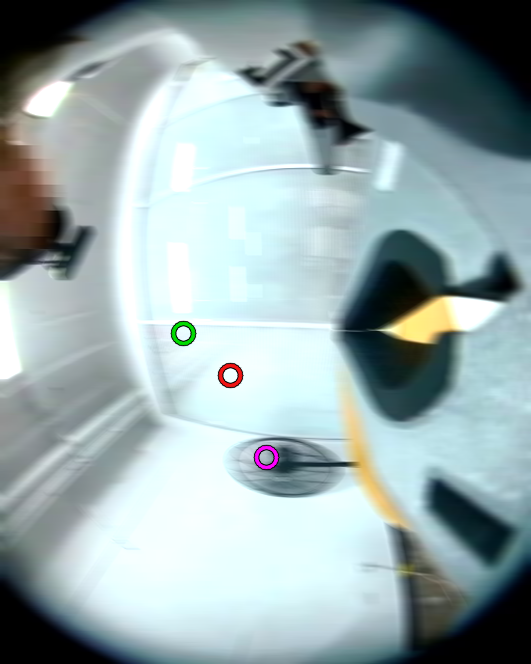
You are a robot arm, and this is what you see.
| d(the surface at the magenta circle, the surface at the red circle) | 2 feet |
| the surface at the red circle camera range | 4 feet |
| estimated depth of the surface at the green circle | 4 feet |
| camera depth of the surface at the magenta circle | 3 feet |
